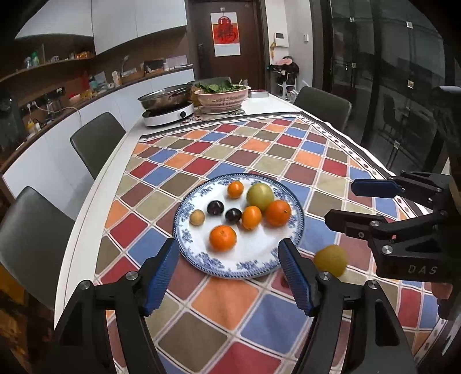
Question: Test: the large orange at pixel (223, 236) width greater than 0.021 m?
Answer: Yes.

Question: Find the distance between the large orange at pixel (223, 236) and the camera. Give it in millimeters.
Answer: 237 mm.

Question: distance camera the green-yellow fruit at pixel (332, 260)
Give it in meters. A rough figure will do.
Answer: 0.18 m.

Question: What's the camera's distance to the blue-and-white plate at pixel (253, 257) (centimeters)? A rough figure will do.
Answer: 24 cm.

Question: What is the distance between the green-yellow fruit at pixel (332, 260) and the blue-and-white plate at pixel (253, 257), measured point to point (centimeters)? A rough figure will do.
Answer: 11 cm.

